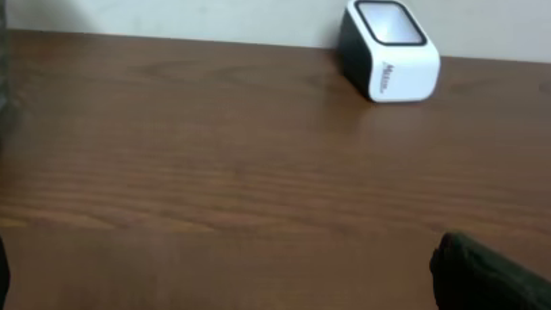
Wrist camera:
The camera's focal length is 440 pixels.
Where along the depth axis is the small white barcode scanner, counting from the camera? -> 19.0 inches.
lateral delta fingertips to the small white barcode scanner -> 7.3 inches right.
